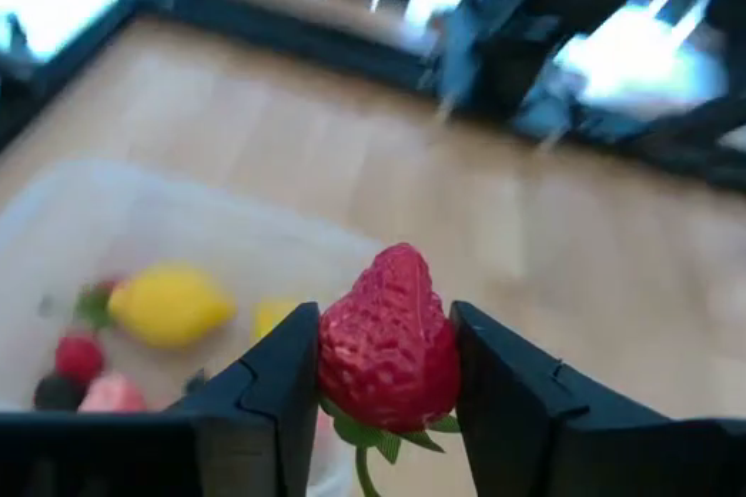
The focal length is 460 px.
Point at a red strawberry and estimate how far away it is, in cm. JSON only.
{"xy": [390, 373], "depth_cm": 8.8}
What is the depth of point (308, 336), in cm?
8.6
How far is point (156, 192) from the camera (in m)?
0.33
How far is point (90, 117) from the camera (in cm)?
35.9
